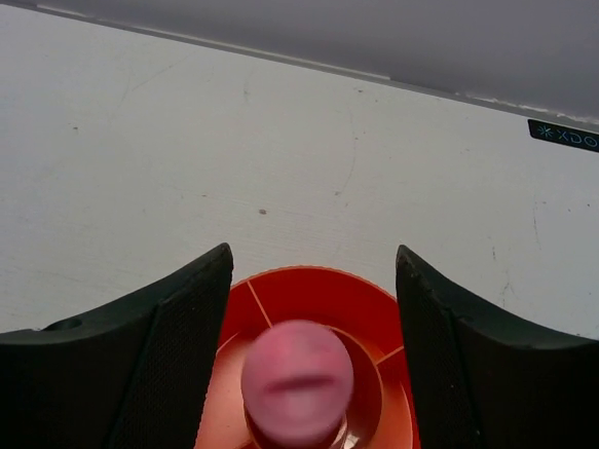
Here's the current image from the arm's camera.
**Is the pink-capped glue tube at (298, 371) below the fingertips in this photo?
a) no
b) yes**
b

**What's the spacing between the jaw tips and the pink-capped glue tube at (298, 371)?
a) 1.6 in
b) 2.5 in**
a

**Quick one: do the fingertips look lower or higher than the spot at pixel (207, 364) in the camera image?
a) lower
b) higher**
b

